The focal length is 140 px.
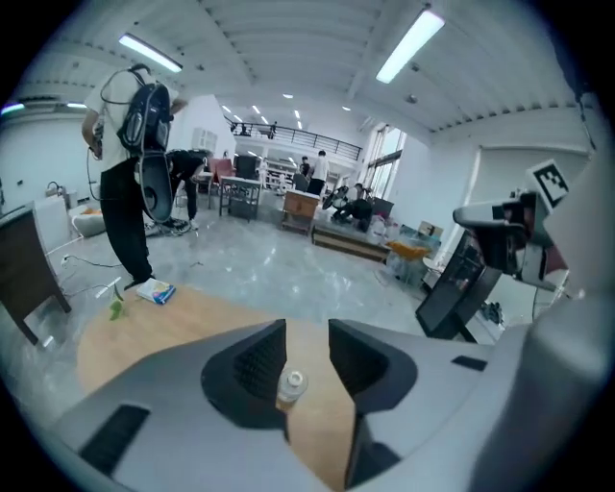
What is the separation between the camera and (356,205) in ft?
8.501

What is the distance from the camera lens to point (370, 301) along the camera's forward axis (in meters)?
1.225

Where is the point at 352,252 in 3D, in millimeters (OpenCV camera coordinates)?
(756, 21, 2156)

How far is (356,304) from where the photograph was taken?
1150 millimetres

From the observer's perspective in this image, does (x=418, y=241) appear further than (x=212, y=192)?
No

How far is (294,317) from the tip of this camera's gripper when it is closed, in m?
0.871

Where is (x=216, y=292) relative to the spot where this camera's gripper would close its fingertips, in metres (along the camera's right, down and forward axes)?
(-0.592, 0.229, 0.757)

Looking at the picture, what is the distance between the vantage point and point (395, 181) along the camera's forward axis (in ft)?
8.211

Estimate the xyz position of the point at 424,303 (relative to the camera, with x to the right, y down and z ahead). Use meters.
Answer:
(1.113, 0.482, 1.050)

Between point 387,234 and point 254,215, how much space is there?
7.617 feet

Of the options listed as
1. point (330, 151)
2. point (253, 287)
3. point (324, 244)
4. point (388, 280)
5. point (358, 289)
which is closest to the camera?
point (253, 287)

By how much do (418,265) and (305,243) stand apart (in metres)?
1.592

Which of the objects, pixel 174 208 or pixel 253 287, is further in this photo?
pixel 174 208

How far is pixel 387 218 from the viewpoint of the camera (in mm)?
2383

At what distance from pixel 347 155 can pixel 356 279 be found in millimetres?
3953

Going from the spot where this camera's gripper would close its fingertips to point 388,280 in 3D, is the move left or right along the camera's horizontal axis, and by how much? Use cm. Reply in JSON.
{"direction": "right", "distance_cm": 108.8}

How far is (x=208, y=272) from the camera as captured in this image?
1.002 meters

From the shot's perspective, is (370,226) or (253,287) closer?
(253,287)

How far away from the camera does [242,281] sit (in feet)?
3.441

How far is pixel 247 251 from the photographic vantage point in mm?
1451

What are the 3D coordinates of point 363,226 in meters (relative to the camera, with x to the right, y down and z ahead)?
(1.206, -0.493, 2.721)

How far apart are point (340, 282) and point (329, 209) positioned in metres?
2.204

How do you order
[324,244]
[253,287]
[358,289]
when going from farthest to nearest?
1. [324,244]
2. [358,289]
3. [253,287]

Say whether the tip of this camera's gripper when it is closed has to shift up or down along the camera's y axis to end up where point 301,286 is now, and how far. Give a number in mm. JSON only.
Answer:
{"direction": "down", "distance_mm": 251}

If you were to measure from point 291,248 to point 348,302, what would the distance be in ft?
3.107

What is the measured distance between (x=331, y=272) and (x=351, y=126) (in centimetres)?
439.1

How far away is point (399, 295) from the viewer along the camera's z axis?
140.2cm
